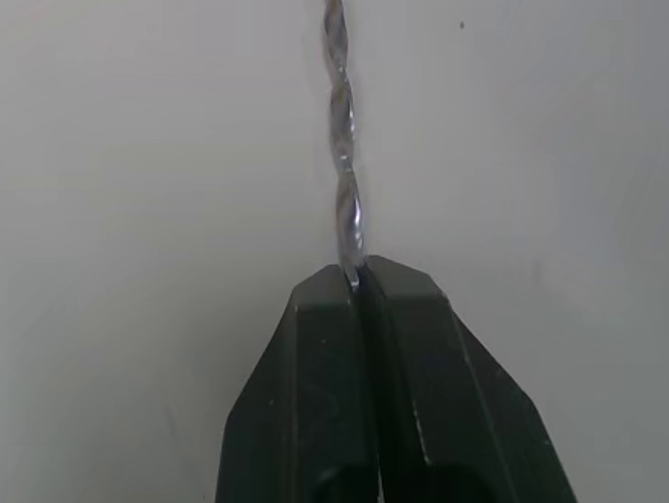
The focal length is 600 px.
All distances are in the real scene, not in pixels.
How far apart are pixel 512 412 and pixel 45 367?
2.85 inches

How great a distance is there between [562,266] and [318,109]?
52 mm

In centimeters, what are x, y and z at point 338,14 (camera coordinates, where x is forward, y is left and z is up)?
(12.2, -0.1, 4.9)

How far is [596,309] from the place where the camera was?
99 millimetres

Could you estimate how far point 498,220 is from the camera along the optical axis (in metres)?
0.105

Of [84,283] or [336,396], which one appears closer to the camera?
[336,396]

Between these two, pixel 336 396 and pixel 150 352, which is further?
pixel 150 352

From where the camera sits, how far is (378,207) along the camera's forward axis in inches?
4.15

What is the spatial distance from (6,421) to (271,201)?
0.182 ft

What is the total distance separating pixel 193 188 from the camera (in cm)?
10.7

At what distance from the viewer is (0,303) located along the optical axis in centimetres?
10.0

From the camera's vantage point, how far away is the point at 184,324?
3.85 inches

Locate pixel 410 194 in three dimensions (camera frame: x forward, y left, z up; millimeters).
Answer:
(106, -13, 10)

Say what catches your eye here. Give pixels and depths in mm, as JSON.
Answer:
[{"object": "spoon", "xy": [335, 72], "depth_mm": 116}]

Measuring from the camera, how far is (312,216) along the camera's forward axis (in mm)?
105

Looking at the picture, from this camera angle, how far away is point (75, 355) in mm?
96

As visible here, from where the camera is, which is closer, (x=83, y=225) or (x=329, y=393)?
(x=329, y=393)
